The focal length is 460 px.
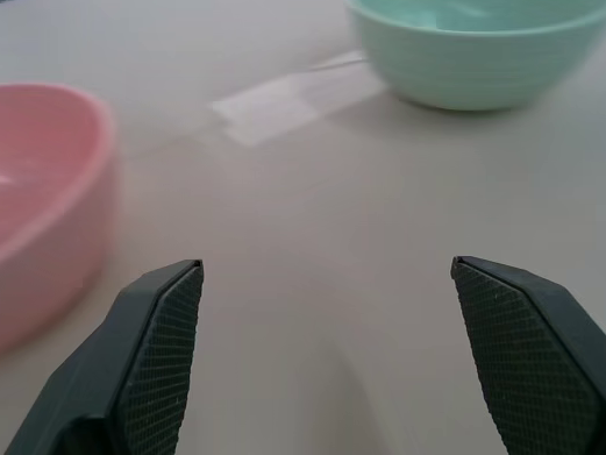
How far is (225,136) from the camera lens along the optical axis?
277 millimetres

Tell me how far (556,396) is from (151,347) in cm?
5.9

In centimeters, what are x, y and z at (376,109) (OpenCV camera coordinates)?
(4.4, -7.1, 27.7)

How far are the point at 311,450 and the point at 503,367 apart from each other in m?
0.07

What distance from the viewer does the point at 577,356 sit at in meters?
0.06

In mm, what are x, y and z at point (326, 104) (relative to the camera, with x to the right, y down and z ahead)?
(14, -78, 290)

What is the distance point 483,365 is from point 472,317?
0.034 ft

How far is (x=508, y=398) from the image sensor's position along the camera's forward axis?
79 millimetres

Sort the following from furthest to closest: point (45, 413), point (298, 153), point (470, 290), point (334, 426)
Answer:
point (298, 153) → point (334, 426) → point (470, 290) → point (45, 413)

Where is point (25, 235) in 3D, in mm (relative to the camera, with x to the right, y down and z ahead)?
(-87, 3, 138)

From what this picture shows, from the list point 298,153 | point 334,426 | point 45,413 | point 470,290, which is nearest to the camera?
point 45,413

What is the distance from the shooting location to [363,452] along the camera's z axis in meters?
0.13

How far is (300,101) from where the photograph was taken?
0.972ft

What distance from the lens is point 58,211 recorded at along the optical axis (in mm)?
148

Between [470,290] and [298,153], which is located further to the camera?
[298,153]

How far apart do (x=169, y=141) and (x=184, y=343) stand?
0.711ft

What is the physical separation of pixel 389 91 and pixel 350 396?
0.21 metres

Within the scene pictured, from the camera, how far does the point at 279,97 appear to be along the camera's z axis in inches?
11.99

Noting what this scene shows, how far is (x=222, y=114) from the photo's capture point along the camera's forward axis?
297mm

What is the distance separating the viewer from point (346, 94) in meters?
0.29

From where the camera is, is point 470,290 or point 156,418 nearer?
point 156,418

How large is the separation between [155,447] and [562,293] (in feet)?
0.23
